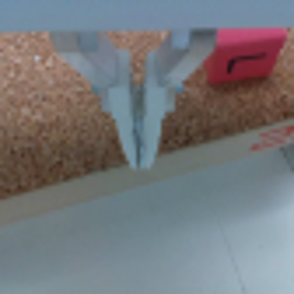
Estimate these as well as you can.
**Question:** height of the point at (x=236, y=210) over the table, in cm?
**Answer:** About 0.0 cm.

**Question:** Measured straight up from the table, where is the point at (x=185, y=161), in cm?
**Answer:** About 9.2 cm.

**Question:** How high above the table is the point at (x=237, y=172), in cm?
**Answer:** About 0.0 cm.

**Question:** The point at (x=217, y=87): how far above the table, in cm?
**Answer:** About 11.3 cm.

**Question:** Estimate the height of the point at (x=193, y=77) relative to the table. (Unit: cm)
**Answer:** About 11.3 cm.

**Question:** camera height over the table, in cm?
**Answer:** About 29.0 cm.

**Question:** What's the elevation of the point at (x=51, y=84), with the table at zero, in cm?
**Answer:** About 11.0 cm.

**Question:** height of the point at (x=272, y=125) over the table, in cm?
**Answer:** About 11.0 cm.

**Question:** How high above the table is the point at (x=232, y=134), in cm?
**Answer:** About 11.1 cm.

